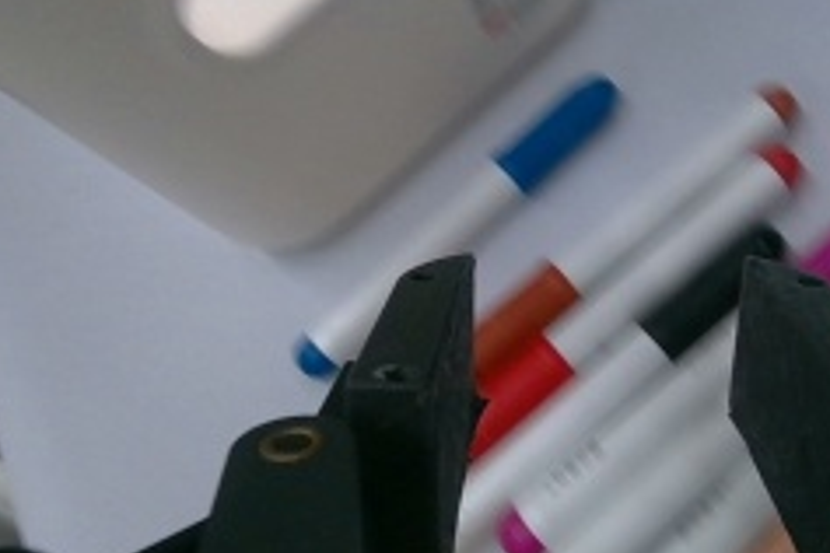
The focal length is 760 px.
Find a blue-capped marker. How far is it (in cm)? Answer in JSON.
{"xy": [523, 162], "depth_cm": 24.7}
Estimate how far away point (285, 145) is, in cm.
22.3
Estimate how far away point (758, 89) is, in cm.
24.8
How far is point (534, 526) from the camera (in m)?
0.199
